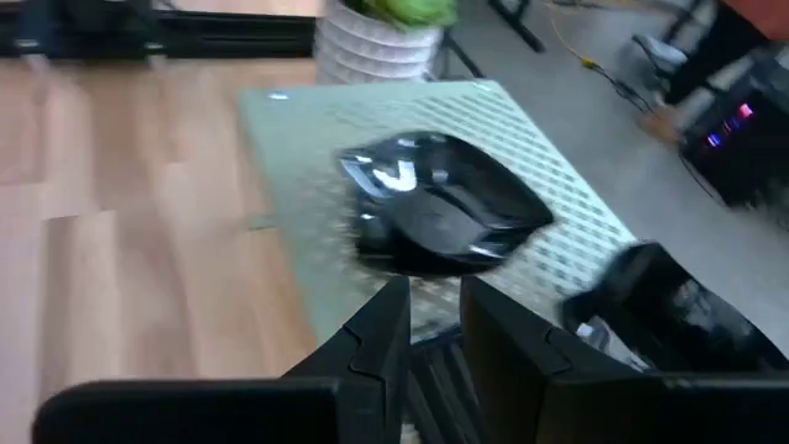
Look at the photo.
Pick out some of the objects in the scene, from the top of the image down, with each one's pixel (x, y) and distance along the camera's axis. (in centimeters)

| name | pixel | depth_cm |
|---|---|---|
| white ribbed plant pot | [351, 47] | 40.3 |
| black glossy bowl | [429, 204] | 19.9 |

